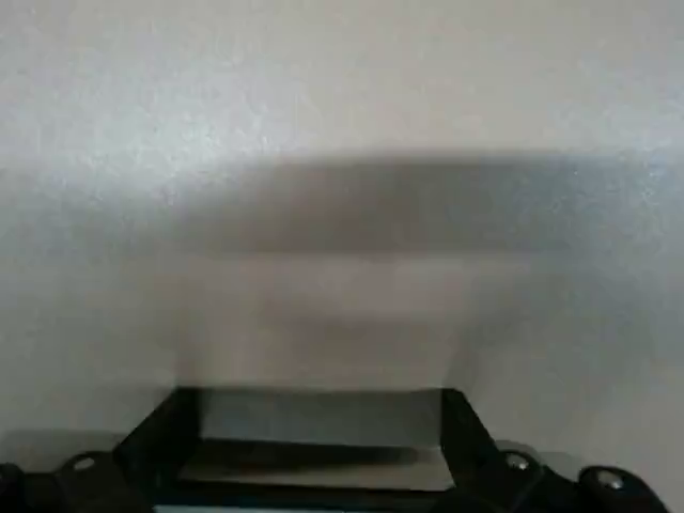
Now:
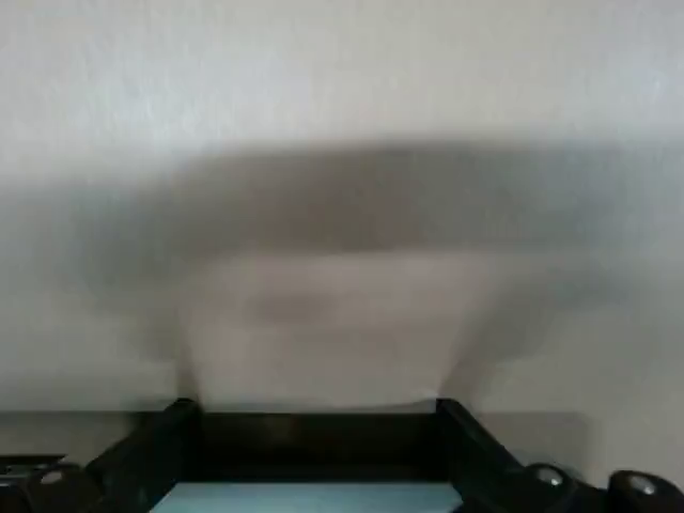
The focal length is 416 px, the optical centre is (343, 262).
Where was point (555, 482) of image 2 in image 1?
on the gripper
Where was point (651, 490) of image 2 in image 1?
on the gripper
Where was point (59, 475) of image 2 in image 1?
on the gripper
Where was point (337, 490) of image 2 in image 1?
out of view
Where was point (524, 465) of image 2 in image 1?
on the gripper
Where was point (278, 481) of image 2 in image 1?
out of view
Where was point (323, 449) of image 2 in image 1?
out of view
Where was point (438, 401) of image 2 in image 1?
on the gripper
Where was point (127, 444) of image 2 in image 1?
on the gripper
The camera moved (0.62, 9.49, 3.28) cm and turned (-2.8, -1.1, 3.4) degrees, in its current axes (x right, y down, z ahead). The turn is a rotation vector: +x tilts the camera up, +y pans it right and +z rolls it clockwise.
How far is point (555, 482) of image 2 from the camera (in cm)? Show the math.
Same point in image 1: it moves with the camera, so can't triangulate
Estimated depth ≈ 9.2 cm
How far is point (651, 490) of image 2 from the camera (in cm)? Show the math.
Same point in image 1: it moves with the camera, so can't triangulate
Estimated depth ≈ 8.5 cm
